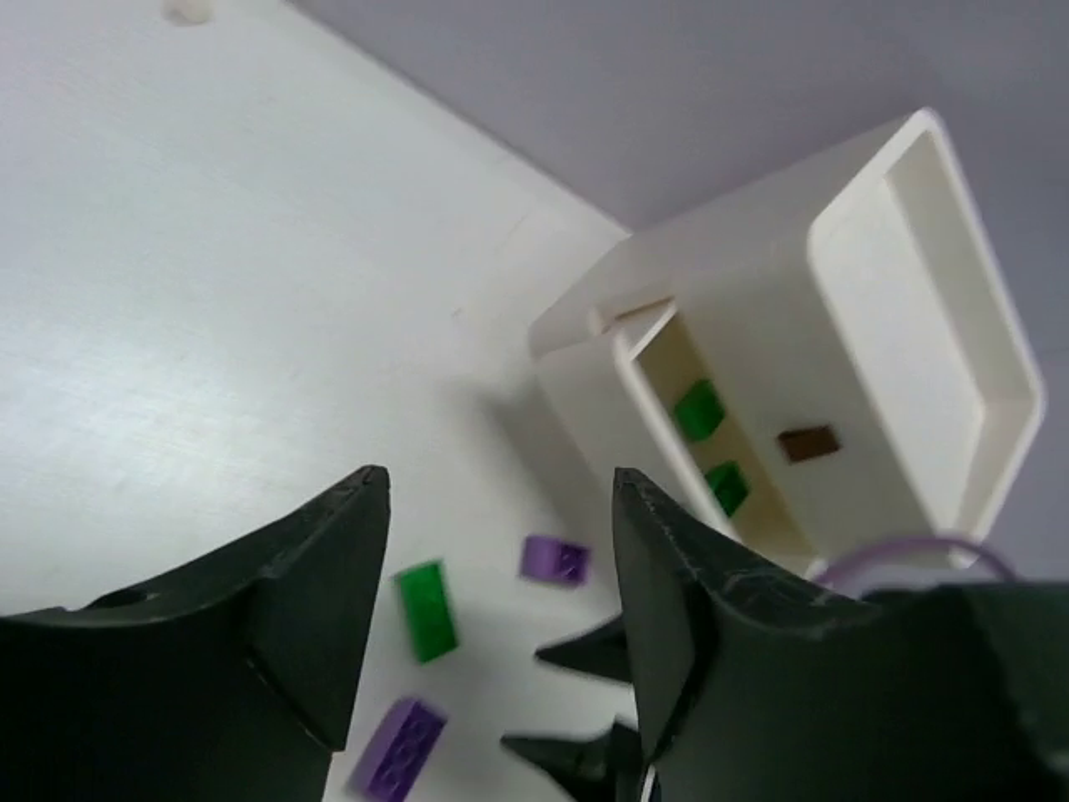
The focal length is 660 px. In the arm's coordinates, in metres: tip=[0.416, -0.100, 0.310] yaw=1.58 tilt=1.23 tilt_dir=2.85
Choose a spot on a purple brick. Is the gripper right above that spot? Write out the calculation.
Purple brick: at (395, 756)
Going straight down, the gripper lands at: (182, 530)
Error right in the image ≈ 0.134 m
Error up in the image ≈ -0.135 m
Image right, in the arm's axes = (cos(yaw), sin(yaw)) = (cos(1.58), sin(1.58)) = (-0.009, 1.000)
Image up, in the arm's axes = (-sin(yaw), cos(yaw)) = (-1.000, -0.009)
Move = error right × image right + error up × image up = 0.134 × (-0.009, 1.000) + (-0.135) × (-1.000, -0.009) = (0.134, 0.135) m
Goal = tip + move = (0.416, -0.100) + (0.134, 0.135) = (0.550, 0.035) m
Distance to move = √(0.134² + 0.135²) = 0.190 m
Lined up (within 0.02 m)? 0.190 ≥ 0.02, so no
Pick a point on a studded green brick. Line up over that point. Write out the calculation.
Studded green brick: at (725, 480)
Going straight down, the gripper lands at: (182, 530)
Error right in the image ≈ 0.365 m
Error up in the image ≈ 0.050 m
Image right, in the arm's axes = (cos(yaw), sin(yaw)) = (cos(1.58), sin(1.58)) = (-0.009, 1.000)
Image up, in the arm's axes = (-sin(yaw), cos(yaw)) = (-1.000, -0.009)
Move = error right × image right + error up × image up = 0.365 × (-0.009, 1.000) + 0.050 × (-1.000, -0.009) = (-0.053, 0.365) m
Goal = tip + move = (0.416, -0.100) + (-0.053, 0.365) = (0.363, 0.265) m
Distance to move = √((-0.053)² + 0.365²) = 0.369 m
Lined up to begin with (within 0.02 m)? 0.369 ≥ 0.02, so no
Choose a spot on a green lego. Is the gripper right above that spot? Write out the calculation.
Green lego: at (421, 585)
Going straight down, the gripper lands at: (182, 530)
Error right in the image ≈ 0.154 m
Error up in the image ≈ -0.031 m
Image right, in the arm's axes = (cos(yaw), sin(yaw)) = (cos(1.58), sin(1.58)) = (-0.009, 1.000)
Image up, in the arm's axes = (-sin(yaw), cos(yaw)) = (-1.000, -0.009)
Move = error right × image right + error up × image up = 0.154 × (-0.009, 1.000) + (-0.031) × (-1.000, -0.009) = (0.030, 0.154) m
Goal = tip + move = (0.416, -0.100) + (0.030, 0.154) = (0.446, 0.054) m
Distance to move = √(0.030² + 0.154²) = 0.157 m
Lined up (within 0.02 m)? 0.157 ≥ 0.02, so no
